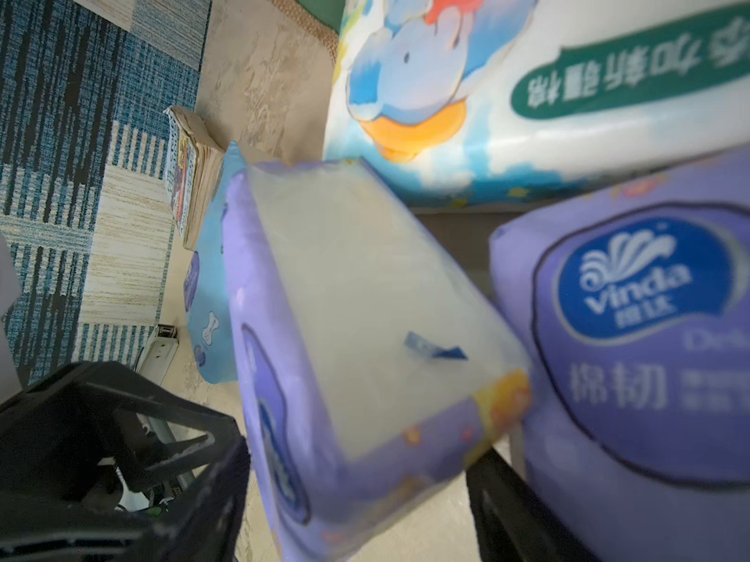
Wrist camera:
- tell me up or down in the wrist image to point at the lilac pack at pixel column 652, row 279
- up
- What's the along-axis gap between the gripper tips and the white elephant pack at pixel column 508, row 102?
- about 3.1 cm
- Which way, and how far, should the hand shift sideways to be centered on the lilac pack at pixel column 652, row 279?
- 5.4 cm right
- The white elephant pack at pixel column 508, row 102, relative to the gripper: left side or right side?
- right
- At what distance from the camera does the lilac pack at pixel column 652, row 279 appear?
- about 5.8 cm
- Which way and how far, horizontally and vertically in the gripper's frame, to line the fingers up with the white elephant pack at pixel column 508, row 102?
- 3.9 cm right / 8.9 cm up
